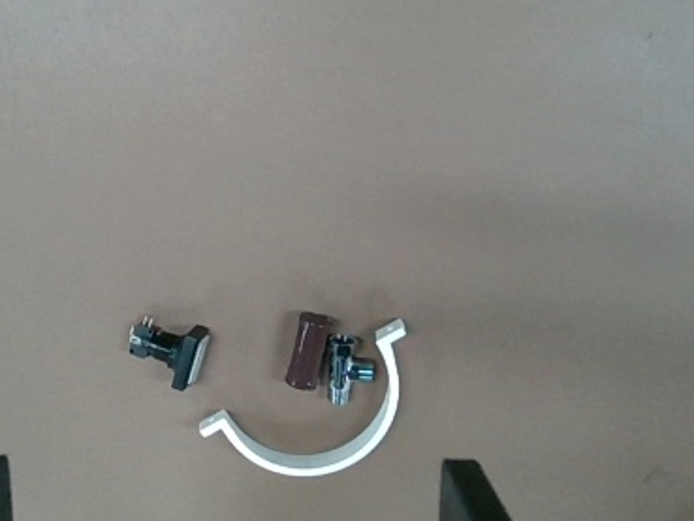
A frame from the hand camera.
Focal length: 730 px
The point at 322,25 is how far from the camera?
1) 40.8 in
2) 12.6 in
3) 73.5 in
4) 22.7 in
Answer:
4
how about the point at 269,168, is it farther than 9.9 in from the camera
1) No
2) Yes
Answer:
2
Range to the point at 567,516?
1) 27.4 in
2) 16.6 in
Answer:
1
